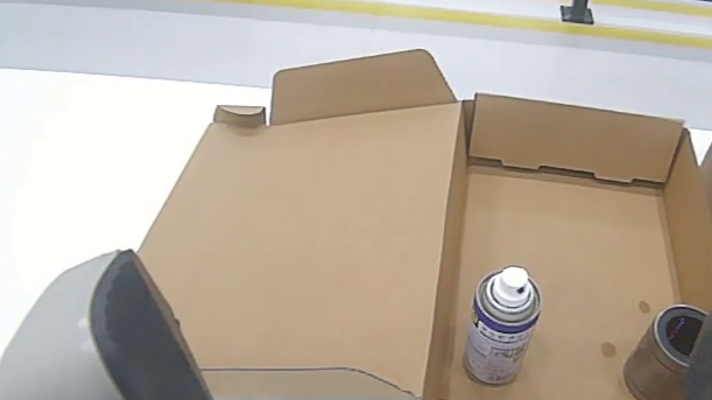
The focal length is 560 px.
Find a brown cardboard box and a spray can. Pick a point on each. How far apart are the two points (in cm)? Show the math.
Brown cardboard box: pixel (322, 245), depth ≈ 44.9 cm
Spray can: pixel (508, 304), depth ≈ 35.0 cm
Offset in the image plane ≈ 14.2 cm
Depth offset = 44.9 − 35.0 = 9.9 cm
Straight-line distance = √(offset in the image plane² + depth offset²) = √(14.2² + 9.9²) = 17.3 cm
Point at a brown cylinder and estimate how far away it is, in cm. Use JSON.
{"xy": [658, 360], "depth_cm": 38.5}
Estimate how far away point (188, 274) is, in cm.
45.5
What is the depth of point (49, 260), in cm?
47.6
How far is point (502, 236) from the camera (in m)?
0.52
